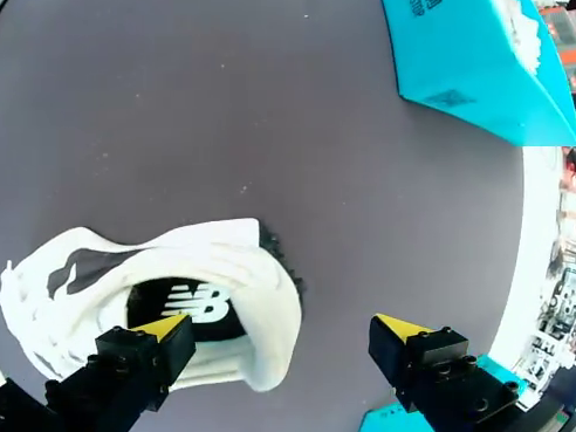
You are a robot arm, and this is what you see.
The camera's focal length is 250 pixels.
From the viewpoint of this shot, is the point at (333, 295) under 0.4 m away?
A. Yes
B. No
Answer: A.
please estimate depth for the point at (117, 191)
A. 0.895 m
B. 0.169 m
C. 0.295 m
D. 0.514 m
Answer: B.
